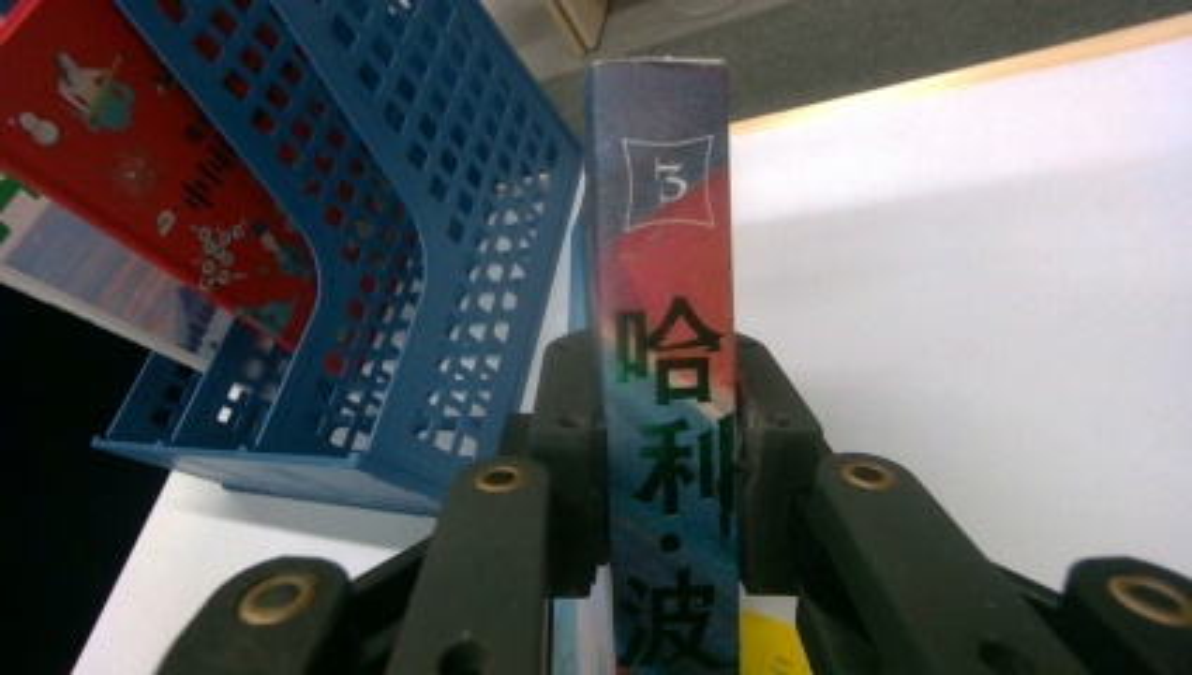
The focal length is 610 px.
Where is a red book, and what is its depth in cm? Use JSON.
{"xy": [113, 144], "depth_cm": 27.2}
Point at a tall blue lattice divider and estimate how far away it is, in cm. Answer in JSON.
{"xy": [383, 111], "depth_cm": 27.5}
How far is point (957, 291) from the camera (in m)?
0.26
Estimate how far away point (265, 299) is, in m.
0.35
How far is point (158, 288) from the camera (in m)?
0.34
